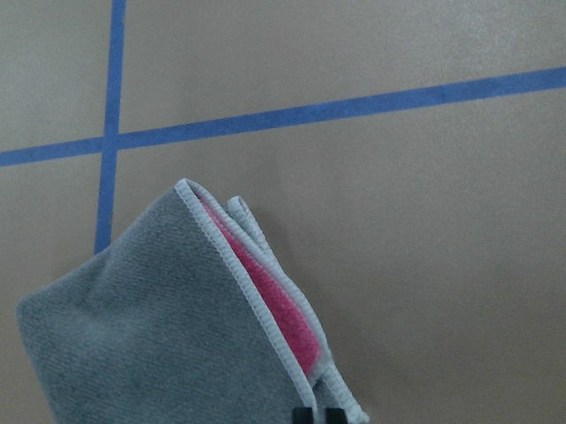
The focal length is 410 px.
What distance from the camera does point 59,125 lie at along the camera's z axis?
261 mm

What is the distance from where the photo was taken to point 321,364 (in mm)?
177

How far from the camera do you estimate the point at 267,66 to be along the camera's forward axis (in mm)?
231

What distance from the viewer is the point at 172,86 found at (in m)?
0.244

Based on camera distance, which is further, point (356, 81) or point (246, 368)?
point (356, 81)

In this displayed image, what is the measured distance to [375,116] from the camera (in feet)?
0.685

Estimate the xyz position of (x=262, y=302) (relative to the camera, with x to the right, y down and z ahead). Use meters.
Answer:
(-0.009, 0.042, 0.184)

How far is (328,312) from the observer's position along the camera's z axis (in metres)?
0.196

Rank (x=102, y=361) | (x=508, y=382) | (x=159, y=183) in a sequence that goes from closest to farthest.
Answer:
(x=508, y=382), (x=102, y=361), (x=159, y=183)

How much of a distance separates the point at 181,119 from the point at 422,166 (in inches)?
5.37

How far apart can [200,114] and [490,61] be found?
15.5 centimetres

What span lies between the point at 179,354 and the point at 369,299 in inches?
3.72

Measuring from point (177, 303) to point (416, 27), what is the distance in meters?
0.187

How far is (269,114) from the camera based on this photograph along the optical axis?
224 mm

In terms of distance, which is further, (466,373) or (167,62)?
(167,62)

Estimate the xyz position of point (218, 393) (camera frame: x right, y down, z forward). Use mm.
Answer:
(-30, 85, 190)

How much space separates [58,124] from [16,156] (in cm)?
3.6

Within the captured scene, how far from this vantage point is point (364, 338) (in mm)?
189

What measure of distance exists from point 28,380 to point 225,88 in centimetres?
20.0

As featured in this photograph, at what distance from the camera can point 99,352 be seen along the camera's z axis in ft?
0.671

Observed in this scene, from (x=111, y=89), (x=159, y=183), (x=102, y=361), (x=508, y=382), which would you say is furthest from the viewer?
(x=111, y=89)

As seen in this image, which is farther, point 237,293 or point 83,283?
point 83,283

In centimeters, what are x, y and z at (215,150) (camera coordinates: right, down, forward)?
(-3.8, -3.4, 22.8)
